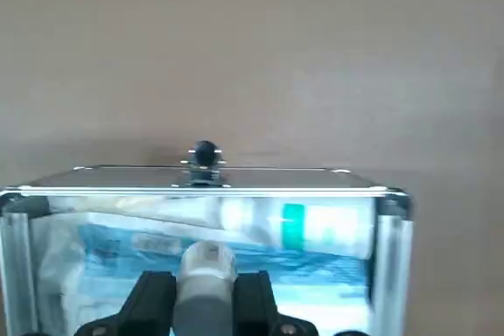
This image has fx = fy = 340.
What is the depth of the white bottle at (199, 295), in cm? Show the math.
Physical span ≈ 2.0 cm
Endpoints: (177, 293), (231, 298)
Span in the image = √((231 − 177)² + (298 − 293)²) = 54 px
Depth = focal length × physical span / span in the image = 340 × 2.0 / 54 = 12.6 cm
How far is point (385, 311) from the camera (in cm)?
21.1
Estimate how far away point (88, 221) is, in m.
0.23
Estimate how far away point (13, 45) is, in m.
0.30
